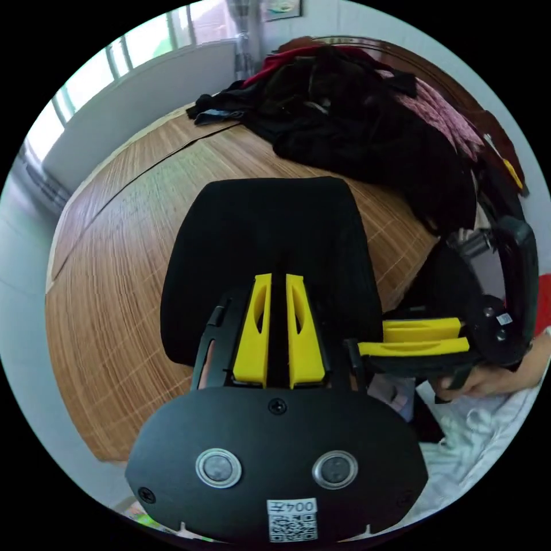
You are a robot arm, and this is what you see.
camera-to-point (x=176, y=229) distance (cm):
31
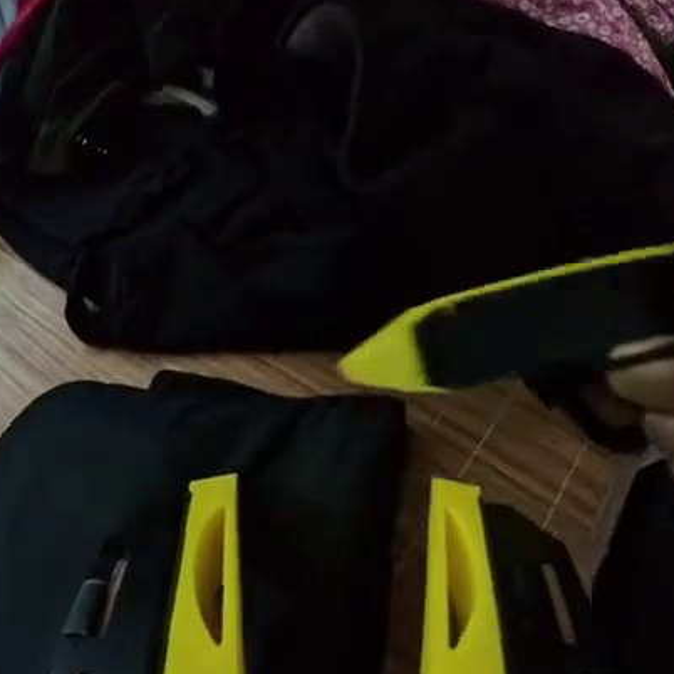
camera-to-point (x=254, y=173) distance (cm):
46
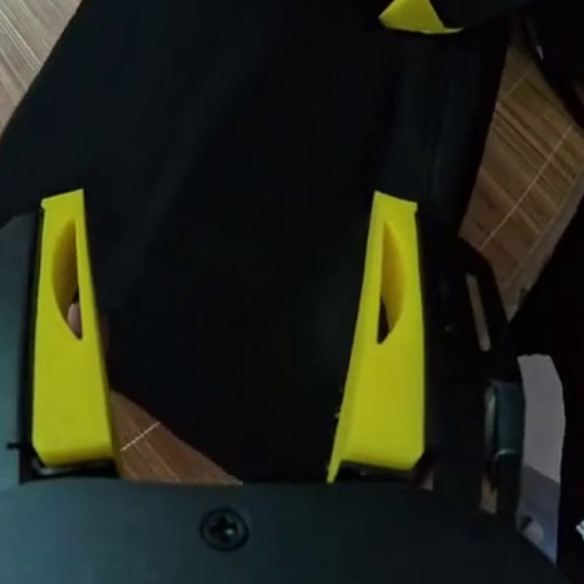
camera-to-point (x=496, y=207) distance (cm):
34
